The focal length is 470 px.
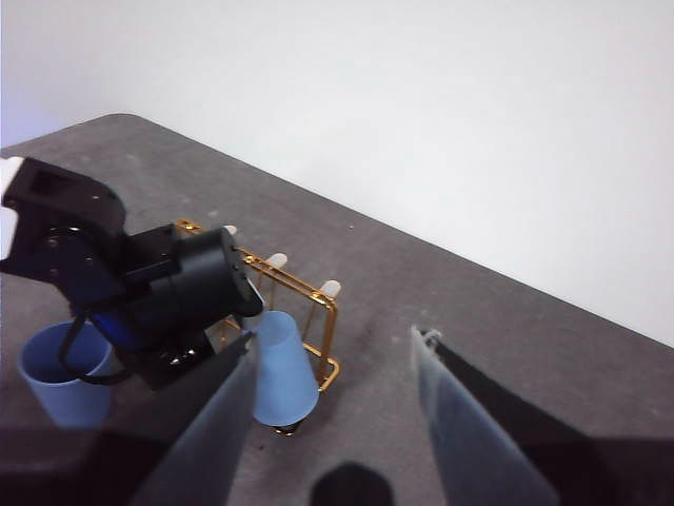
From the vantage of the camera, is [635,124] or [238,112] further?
[238,112]

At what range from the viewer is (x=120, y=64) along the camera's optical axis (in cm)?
101.8

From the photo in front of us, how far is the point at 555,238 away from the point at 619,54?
11.60 inches

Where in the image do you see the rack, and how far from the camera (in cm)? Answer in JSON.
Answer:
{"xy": [328, 332], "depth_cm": 53.5}

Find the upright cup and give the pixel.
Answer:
[58,369]

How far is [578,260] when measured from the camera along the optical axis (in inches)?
31.62

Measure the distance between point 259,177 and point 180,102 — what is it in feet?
0.774

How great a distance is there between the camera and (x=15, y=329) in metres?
0.603

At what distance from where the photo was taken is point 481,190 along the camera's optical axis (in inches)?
32.12

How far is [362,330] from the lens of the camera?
70.8 centimetres

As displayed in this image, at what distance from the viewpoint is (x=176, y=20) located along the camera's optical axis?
90.4 cm

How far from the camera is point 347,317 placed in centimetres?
72.1

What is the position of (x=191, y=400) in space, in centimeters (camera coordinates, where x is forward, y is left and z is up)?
(8.9, 2.9, -2.8)

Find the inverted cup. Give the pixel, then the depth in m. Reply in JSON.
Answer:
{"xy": [282, 369], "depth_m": 0.486}

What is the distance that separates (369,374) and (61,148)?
74.3cm

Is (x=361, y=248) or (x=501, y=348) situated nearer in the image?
(x=501, y=348)

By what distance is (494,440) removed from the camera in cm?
8.4

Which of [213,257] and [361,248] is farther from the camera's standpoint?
[361,248]

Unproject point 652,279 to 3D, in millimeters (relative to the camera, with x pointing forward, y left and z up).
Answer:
(763, -491, -45)

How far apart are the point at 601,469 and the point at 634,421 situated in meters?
0.747
